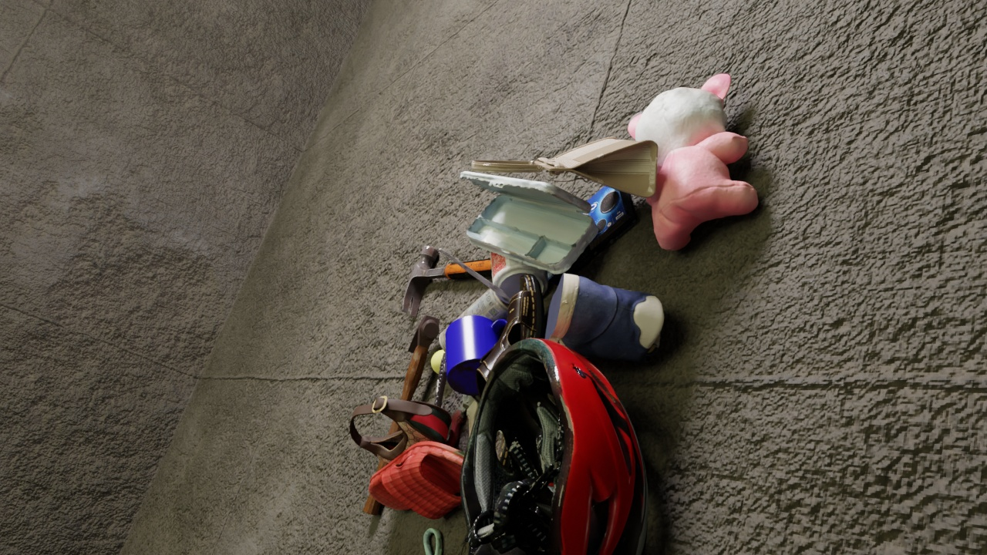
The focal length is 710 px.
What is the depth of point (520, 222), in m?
0.896
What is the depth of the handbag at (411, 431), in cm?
101.0
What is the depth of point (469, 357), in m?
0.965
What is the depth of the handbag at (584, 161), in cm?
84.0
